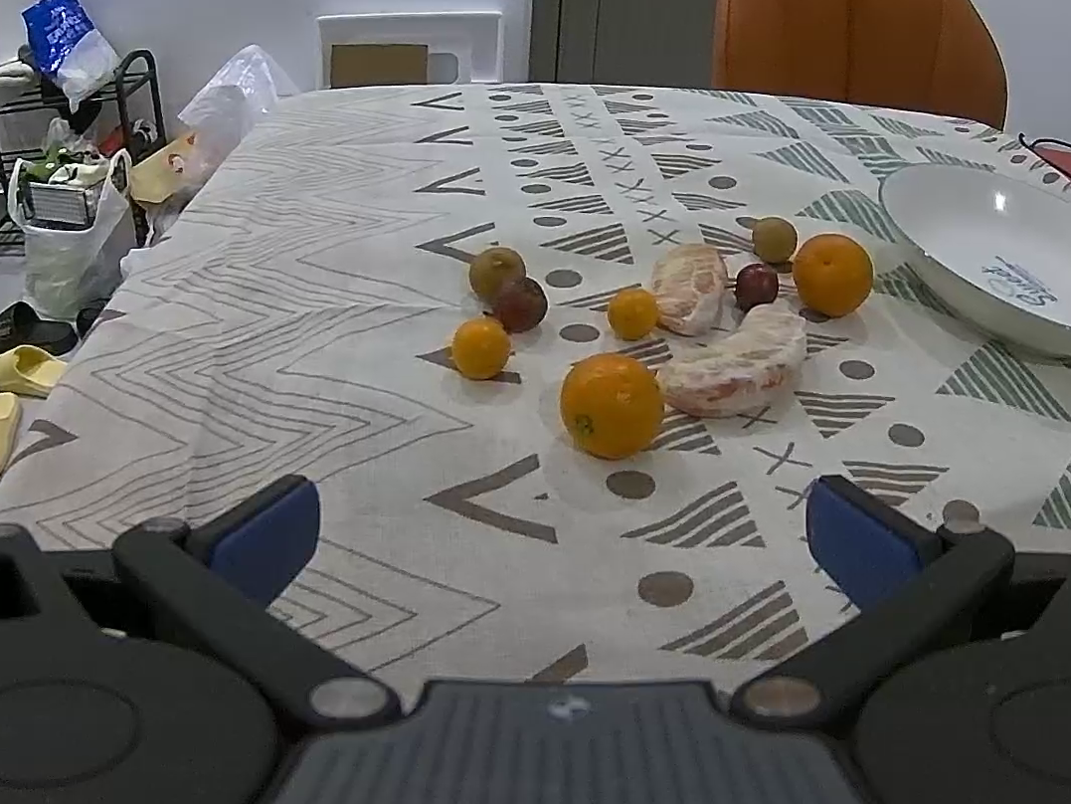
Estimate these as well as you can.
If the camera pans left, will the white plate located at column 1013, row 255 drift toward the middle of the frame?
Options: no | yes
no
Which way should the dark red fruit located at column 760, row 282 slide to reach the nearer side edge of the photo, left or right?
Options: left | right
right
